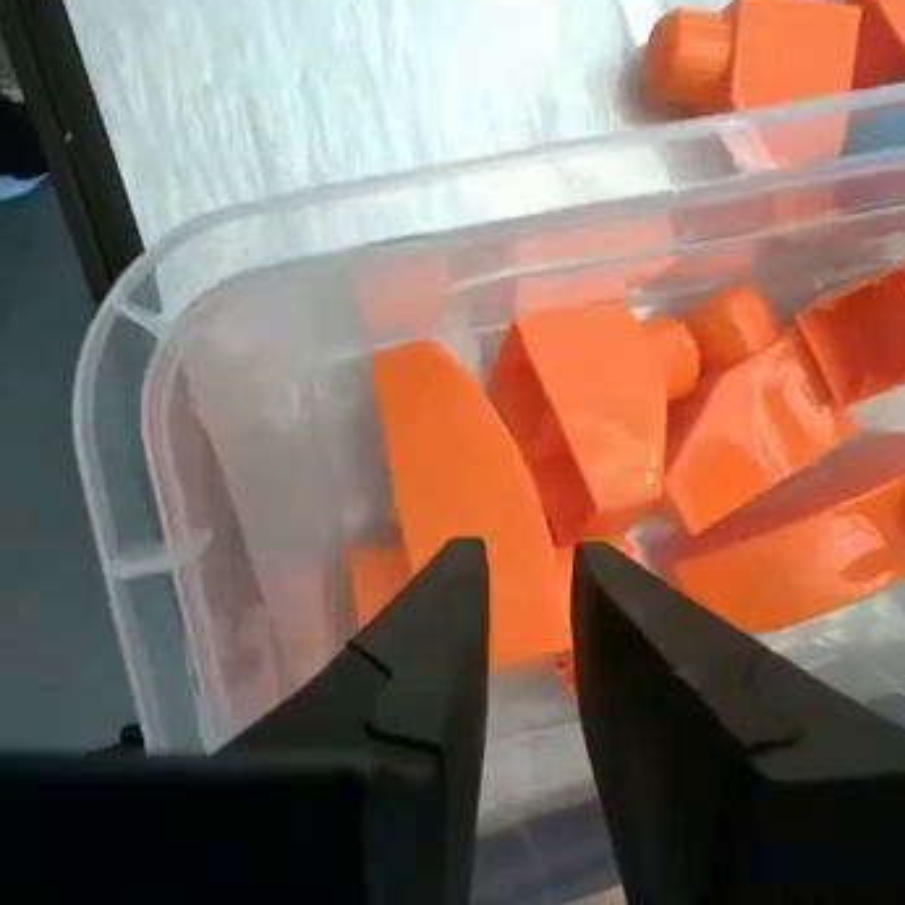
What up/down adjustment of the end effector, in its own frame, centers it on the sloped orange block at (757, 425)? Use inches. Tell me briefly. You'd move 1.2 in down.
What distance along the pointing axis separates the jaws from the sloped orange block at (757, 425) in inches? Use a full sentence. Ignoring sideways offset, the sloped orange block at (757, 425) is ahead of the fingertips along the approach axis by 5.6 in.
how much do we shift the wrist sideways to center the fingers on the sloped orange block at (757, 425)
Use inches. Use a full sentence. Measured sideways from the fingers, the position of the sloped orange block at (757, 425) is 3.1 in to the right.
